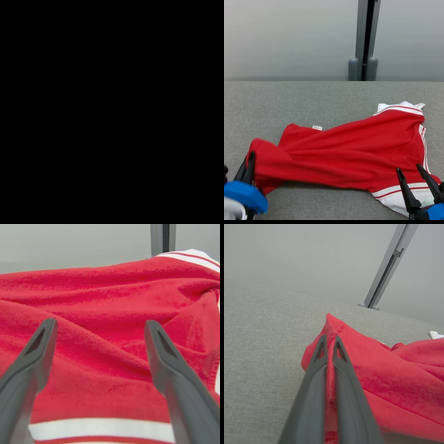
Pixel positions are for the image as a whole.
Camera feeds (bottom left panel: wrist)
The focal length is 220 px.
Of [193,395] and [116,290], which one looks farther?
[116,290]

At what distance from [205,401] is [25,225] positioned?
0.816 m

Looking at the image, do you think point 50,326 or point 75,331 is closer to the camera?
point 50,326

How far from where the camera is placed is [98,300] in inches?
9.41

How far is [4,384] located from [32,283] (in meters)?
0.195

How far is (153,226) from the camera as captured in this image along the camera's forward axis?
2.043 ft

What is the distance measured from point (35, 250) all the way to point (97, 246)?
235 mm

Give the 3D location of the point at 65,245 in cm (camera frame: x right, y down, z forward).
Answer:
(-15.0, -30.1, 72.6)

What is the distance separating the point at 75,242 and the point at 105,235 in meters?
0.109

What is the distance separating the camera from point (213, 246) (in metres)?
0.611

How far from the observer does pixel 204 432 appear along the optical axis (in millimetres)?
64

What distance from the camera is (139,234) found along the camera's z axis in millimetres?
643

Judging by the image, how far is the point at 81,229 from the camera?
67.6 cm

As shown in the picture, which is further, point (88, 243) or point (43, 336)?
point (88, 243)

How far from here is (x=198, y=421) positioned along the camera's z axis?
0.219ft

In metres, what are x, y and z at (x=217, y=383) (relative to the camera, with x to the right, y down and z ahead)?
(0.078, 0.036, 0.167)

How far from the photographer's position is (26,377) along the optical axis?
0.251 feet

